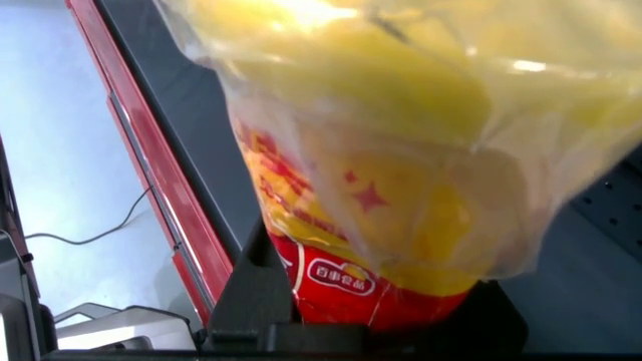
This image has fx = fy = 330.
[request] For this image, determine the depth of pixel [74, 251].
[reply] Pixel [74, 251] sits about 1332 mm away.
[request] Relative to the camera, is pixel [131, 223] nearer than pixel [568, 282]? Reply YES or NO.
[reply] NO
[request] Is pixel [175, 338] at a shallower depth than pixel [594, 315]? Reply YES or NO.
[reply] NO
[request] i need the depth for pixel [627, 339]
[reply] Somewhere near 265 mm.
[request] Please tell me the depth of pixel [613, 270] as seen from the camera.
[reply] 290 mm from the camera.
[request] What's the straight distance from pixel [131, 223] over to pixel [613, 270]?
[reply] Roughly 1546 mm.
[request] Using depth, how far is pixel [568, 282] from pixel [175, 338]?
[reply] Straight line: 1001 mm.
